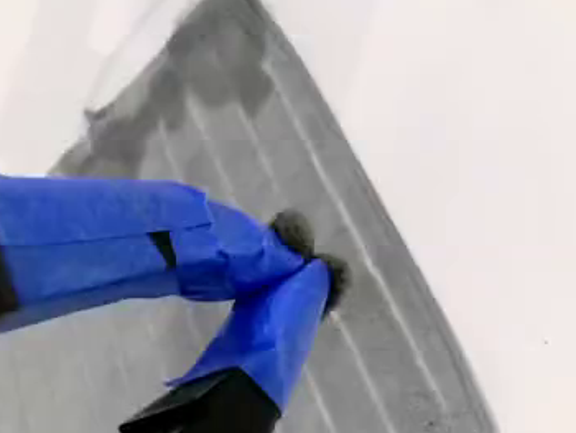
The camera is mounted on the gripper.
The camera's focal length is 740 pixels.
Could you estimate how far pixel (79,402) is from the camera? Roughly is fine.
379 millimetres
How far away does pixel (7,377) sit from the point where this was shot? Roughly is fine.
420 millimetres
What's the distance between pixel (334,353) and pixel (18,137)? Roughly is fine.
284 millimetres
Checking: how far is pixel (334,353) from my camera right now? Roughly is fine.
301 millimetres
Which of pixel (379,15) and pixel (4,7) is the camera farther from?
pixel (4,7)
